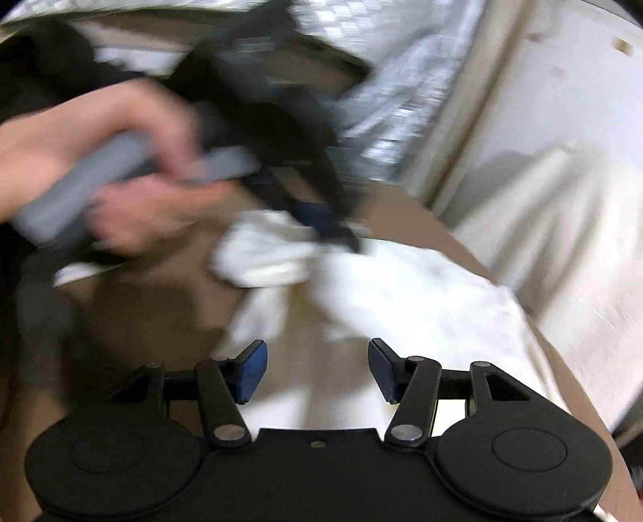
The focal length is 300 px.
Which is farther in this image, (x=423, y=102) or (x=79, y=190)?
(x=423, y=102)

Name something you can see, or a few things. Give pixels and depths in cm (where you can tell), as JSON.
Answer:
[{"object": "brown table", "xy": [406, 209]}, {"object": "silver cover", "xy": [402, 100], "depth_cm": 112.2}, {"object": "white garment", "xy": [402, 297]}, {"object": "cream sheet", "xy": [563, 180]}]

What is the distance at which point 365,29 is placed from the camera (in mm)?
868

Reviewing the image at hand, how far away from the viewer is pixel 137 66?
2.243 feet

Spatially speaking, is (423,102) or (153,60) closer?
(153,60)

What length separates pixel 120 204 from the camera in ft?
0.372

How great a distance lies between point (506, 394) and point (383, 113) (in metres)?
1.300

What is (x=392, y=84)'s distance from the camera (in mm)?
1066

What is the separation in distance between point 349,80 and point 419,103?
332 millimetres

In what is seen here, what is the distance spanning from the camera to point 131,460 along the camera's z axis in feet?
0.132

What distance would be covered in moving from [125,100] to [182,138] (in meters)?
0.036

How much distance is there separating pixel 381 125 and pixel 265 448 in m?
1.329

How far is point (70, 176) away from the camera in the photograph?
9.7 cm

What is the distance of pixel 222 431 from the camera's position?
5.5 centimetres

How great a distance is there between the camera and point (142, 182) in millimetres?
117

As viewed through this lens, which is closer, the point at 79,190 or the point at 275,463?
the point at 275,463

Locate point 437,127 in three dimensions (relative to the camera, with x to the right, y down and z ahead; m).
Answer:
(0.559, -0.675, 1.219)

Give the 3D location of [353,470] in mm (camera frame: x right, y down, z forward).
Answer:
(6, 36, 46)
